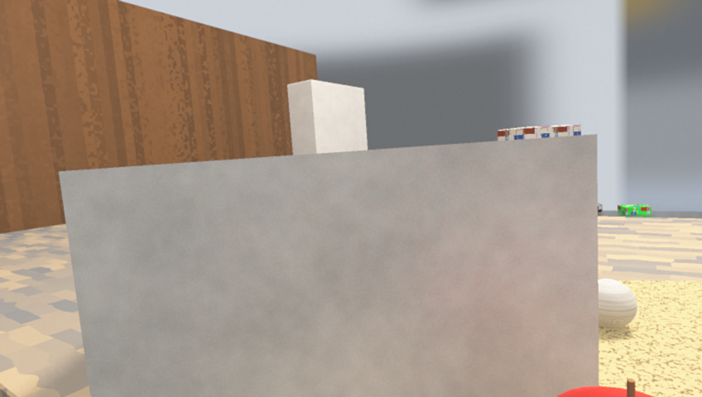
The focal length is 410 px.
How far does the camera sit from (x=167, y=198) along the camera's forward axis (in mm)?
233

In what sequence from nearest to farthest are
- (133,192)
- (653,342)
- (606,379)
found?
(133,192)
(606,379)
(653,342)

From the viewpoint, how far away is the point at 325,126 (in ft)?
7.221

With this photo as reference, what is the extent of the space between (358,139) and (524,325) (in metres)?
2.256

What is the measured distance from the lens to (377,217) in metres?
0.235

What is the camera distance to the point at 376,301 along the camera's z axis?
0.240 m

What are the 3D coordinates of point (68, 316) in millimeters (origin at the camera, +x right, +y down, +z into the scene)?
(-341, 142, 501)

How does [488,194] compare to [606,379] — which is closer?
[488,194]

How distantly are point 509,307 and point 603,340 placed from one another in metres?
0.169

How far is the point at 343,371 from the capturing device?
244 mm

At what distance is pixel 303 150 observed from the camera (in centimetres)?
219.1

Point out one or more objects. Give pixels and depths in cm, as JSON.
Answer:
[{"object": "ball", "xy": [615, 304], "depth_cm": 34.8}]

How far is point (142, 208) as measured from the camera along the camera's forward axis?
23.3cm

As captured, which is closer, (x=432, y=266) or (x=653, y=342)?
(x=432, y=266)

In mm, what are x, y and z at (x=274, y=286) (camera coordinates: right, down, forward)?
(-44, 51, 238)

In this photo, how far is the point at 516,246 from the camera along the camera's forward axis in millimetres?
237

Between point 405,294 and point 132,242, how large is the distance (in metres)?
0.158

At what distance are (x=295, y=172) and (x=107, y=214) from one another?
4.29 inches
